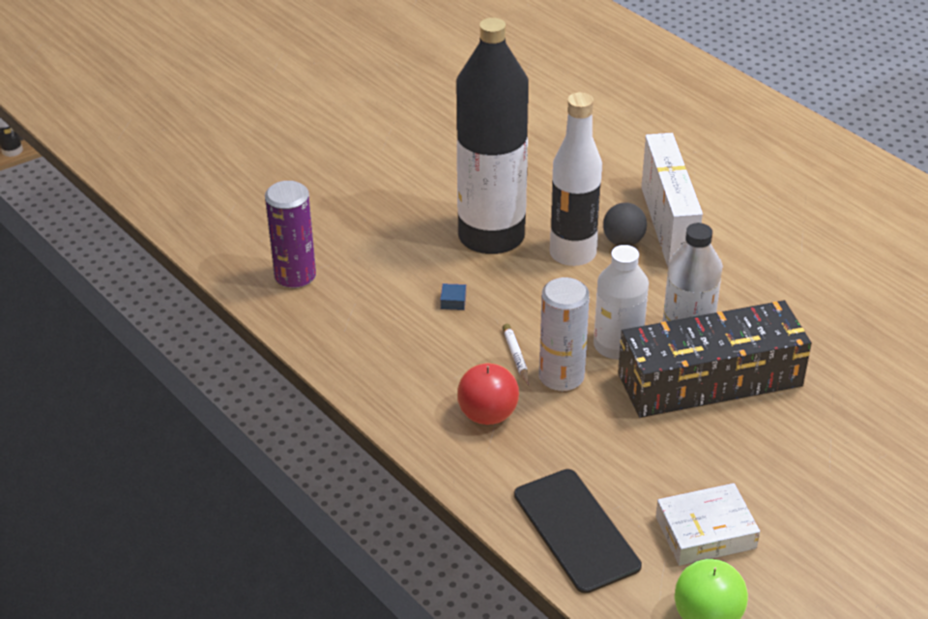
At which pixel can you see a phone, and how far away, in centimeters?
(577, 531), 160.1 centimeters

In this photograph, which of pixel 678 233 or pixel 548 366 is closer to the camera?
pixel 548 366

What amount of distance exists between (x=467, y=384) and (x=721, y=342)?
0.957ft

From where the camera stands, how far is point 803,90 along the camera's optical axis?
3722 millimetres

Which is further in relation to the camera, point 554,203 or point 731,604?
point 554,203

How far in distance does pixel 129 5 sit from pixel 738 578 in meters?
1.442

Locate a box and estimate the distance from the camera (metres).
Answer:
(707, 524), 1.580 metres

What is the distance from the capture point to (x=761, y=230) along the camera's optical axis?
1.988 meters

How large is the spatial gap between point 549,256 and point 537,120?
0.305m

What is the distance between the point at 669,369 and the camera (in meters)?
1.694

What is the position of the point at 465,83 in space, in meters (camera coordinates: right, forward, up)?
(0.002, 1.812, 0.268)

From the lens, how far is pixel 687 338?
1731 millimetres

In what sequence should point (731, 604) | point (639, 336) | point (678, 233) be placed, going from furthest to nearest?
point (678, 233) > point (639, 336) > point (731, 604)

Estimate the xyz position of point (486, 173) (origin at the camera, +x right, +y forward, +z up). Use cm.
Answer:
(2.8, 187.1, 16.6)

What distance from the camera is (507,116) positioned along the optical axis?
1820mm

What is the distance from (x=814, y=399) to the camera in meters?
1.755

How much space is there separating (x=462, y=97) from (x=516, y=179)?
135 millimetres

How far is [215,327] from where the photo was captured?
3.095 m

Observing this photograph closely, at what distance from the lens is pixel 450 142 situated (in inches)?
84.29
